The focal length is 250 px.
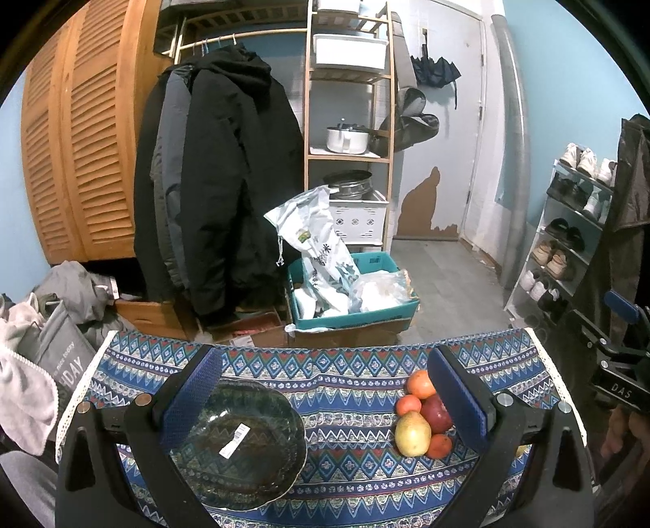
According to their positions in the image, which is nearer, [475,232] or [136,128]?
[136,128]

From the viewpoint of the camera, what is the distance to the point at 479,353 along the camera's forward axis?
0.483m

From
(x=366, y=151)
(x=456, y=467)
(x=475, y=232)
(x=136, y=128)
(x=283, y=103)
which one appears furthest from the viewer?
(x=475, y=232)

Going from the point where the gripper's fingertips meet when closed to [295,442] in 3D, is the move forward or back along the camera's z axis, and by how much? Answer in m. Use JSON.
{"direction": "forward", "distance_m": 0.187}

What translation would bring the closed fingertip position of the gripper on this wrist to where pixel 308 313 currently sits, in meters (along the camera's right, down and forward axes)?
(-0.042, 0.076, 0.554)

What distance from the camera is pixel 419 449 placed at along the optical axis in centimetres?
29.5

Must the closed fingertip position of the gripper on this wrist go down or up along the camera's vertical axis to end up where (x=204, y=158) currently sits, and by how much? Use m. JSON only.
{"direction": "up", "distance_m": 0.312}

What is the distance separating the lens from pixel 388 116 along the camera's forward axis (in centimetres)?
72.9

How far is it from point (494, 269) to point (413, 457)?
1.673 m

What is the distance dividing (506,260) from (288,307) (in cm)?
143.1

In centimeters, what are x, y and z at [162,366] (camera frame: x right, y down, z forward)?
(-35.6, 20.5, 44.0)

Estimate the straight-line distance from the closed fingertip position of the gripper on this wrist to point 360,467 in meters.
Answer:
0.321

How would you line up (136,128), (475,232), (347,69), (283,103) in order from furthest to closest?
1. (475,232)
2. (283,103)
3. (347,69)
4. (136,128)

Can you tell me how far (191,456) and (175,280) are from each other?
505 mm

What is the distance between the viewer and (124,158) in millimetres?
500

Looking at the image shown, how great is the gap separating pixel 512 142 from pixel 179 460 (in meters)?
2.088

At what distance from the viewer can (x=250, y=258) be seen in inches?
28.41

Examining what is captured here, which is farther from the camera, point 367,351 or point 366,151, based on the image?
point 366,151

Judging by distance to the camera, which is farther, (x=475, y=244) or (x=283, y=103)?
(x=475, y=244)

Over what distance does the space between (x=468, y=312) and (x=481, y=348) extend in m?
0.788

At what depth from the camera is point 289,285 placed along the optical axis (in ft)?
2.354

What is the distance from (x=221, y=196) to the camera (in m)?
0.552

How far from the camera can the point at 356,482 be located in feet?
0.900

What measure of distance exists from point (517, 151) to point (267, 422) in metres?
1.787

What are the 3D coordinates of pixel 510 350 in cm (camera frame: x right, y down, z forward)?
(47.8, 19.6, 48.0)

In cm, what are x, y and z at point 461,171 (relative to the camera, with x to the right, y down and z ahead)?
(103.9, -77.1, 155.1)

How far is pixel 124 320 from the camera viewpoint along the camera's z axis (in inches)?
31.69
